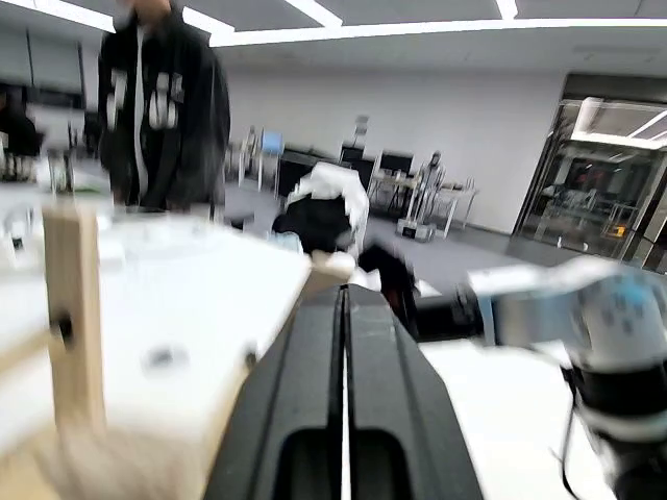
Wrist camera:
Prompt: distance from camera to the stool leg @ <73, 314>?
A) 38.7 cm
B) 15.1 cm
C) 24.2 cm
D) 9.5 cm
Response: C) 24.2 cm

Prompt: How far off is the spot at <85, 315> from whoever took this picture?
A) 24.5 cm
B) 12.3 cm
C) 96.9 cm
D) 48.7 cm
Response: A) 24.5 cm

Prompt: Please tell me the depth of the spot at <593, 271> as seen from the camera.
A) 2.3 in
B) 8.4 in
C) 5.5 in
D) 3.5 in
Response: B) 8.4 in

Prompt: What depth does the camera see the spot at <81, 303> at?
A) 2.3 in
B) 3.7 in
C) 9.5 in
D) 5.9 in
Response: C) 9.5 in

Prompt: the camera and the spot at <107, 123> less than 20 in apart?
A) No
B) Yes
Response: A) No

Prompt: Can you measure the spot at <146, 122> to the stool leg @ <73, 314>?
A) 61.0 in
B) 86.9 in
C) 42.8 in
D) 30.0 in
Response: C) 42.8 in

